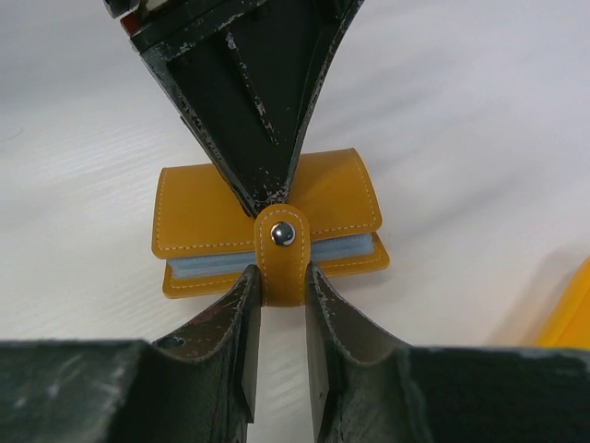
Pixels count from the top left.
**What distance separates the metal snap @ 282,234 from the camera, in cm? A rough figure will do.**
14

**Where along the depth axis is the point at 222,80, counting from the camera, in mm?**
121

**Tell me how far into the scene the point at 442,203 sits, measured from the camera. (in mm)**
214

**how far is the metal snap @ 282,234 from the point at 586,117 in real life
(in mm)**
251

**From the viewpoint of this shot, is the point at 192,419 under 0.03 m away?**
no

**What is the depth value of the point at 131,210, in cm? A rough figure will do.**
20

